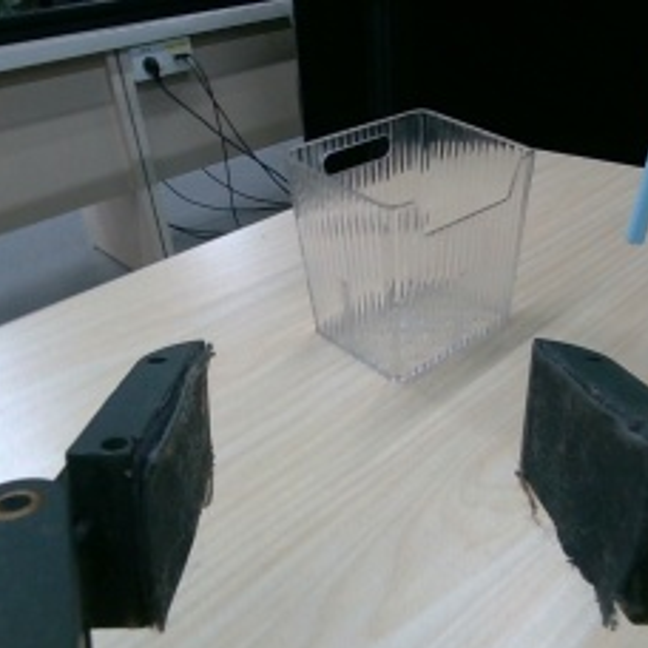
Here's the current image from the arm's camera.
Would a ruler show the container as wider than 90 millimetres?
yes
Give the depth of the container relative to the camera. Give it in millimeters.
392 millimetres
